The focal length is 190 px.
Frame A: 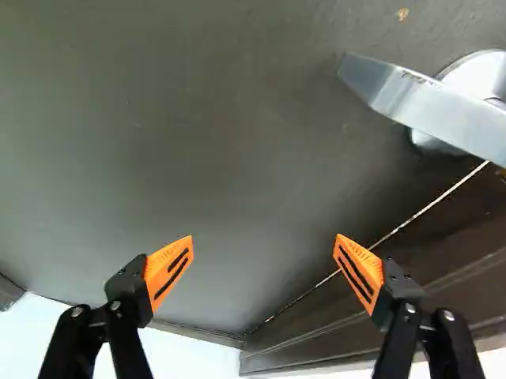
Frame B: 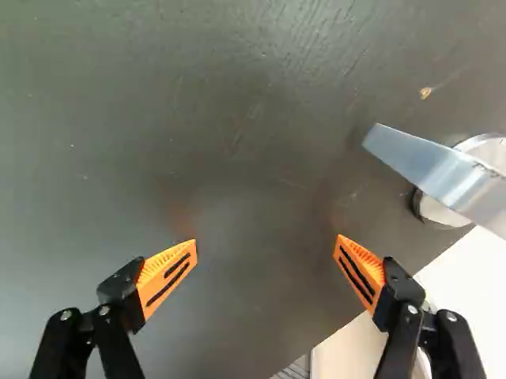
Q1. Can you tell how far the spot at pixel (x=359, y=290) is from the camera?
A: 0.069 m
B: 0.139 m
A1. B

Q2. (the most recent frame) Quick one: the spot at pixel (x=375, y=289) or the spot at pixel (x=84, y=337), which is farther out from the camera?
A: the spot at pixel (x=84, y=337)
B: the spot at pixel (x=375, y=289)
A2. B

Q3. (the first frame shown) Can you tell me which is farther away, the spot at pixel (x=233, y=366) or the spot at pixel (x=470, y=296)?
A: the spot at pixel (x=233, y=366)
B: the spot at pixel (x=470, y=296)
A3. A

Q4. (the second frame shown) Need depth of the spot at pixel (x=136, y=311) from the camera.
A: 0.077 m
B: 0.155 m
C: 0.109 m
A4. C

